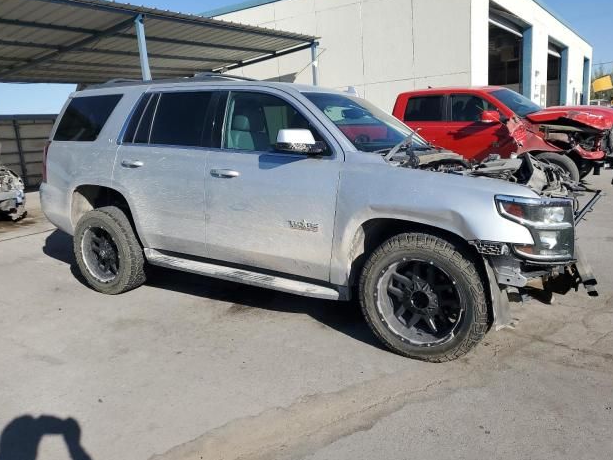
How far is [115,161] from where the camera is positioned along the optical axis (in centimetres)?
501

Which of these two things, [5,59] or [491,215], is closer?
[491,215]

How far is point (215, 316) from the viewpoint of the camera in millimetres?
4642

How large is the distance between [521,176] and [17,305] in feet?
15.7

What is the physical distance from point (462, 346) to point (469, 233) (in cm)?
77

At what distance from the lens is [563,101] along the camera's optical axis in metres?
27.7

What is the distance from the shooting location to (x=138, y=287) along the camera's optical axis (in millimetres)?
5451

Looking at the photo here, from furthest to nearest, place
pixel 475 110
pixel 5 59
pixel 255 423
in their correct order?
pixel 5 59, pixel 475 110, pixel 255 423

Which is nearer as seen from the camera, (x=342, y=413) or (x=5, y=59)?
(x=342, y=413)

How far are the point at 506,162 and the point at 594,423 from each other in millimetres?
2192

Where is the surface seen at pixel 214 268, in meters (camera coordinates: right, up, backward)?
(-0.80, -0.33, -4.52)

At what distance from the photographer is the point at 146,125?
4937mm

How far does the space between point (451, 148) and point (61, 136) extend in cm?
678

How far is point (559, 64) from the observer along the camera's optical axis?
98.0 ft

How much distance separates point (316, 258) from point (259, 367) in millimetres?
886

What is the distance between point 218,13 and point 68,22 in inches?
383

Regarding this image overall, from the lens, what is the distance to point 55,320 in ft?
15.5

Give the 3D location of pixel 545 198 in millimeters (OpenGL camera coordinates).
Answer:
(1505, 198, -3277)

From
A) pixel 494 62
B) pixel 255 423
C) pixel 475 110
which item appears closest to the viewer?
pixel 255 423

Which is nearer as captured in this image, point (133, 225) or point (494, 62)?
point (133, 225)

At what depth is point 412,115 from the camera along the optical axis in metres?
10.3

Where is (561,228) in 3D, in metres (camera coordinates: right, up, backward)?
(1.61, 0.01, -3.28)

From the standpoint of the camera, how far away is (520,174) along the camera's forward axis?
388 centimetres
